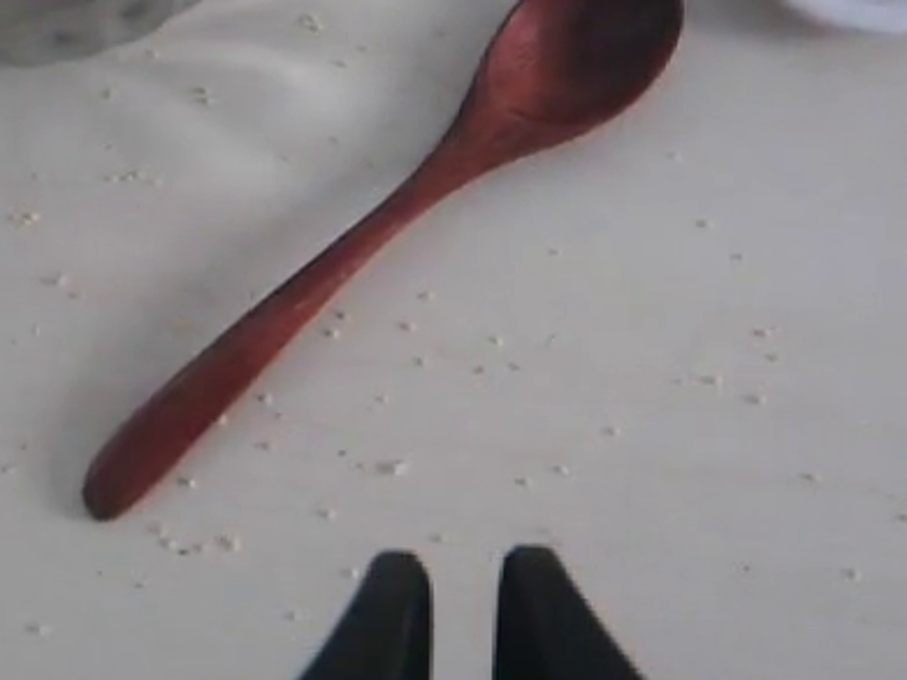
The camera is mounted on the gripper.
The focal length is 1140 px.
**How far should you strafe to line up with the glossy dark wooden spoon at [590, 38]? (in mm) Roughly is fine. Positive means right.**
32

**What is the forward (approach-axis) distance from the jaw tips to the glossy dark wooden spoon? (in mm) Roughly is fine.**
183

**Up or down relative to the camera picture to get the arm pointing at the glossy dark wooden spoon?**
up

